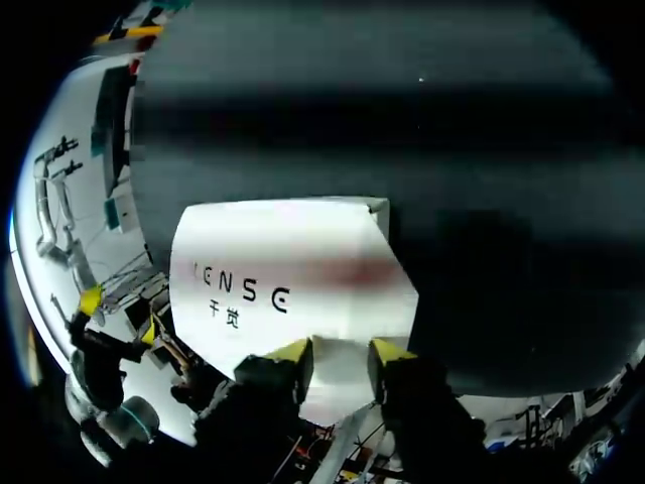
The point at x=343, y=406 further away than the point at x=388, y=164?

No.

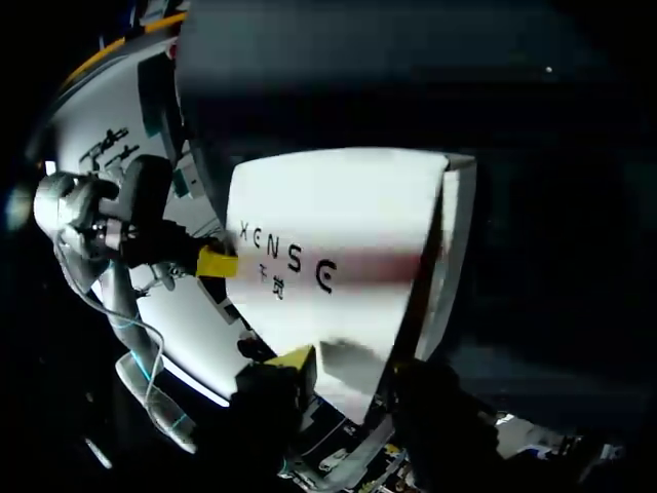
The point at x=188, y=196 further away than the point at x=464, y=380?

Yes.

